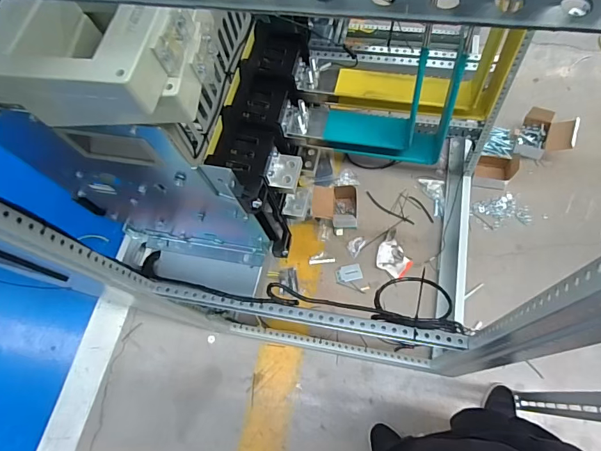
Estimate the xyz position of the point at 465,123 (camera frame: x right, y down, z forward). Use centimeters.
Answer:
(53.4, -32.9, 124.3)

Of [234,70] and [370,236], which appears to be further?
[370,236]

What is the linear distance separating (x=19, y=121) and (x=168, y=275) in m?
0.413

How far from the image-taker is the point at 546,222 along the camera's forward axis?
136.1 cm

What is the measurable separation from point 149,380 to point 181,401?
13.0cm

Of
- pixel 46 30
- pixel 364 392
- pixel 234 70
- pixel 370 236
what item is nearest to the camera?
pixel 46 30

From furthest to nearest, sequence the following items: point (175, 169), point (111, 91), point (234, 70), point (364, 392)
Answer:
point (364, 392)
point (234, 70)
point (175, 169)
point (111, 91)

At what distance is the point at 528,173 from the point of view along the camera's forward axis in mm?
1494

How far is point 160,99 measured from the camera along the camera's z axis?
404 mm

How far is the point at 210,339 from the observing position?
1.370 m

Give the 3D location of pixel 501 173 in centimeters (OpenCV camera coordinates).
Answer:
(77.2, -19.9, 147.3)

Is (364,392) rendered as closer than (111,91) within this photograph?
No

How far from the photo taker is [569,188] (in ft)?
4.579

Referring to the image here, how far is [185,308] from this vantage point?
1345mm

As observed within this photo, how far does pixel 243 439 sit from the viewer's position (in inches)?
49.58

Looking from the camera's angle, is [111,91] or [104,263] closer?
[111,91]

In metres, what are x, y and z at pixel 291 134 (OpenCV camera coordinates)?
(-0.013, -0.155, 0.682)

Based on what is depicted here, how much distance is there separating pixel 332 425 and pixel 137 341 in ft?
2.232

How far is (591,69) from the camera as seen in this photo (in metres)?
1.591

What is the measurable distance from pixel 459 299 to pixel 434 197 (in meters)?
0.403

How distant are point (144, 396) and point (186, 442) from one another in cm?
19.1

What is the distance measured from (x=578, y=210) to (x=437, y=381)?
30.94 inches

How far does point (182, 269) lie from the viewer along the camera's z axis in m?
0.897
